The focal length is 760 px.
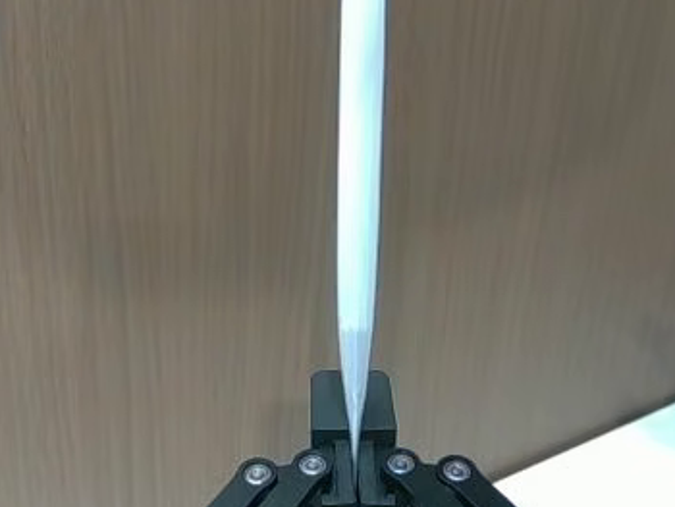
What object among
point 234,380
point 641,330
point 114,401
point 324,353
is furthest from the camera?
point 641,330

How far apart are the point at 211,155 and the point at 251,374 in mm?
109

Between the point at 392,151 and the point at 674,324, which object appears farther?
the point at 674,324

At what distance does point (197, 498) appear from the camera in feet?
1.187

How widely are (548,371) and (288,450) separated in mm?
195

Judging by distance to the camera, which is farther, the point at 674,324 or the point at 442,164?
the point at 674,324

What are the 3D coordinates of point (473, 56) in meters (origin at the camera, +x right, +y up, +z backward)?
(0.066, 0.095, -0.367)

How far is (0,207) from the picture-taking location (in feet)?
0.869

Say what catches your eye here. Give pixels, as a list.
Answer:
- straw (363,184)

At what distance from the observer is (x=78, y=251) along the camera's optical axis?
0.287m

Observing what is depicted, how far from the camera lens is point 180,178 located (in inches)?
11.83

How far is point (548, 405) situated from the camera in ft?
1.656

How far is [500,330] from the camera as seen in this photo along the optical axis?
44.9cm

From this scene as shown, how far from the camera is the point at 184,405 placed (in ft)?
1.110

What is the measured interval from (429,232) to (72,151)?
7.32 inches

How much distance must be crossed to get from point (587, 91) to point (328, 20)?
180 millimetres

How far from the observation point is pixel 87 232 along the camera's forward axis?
286mm

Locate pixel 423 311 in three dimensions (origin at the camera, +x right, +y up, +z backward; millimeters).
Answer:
(45, -30, -406)
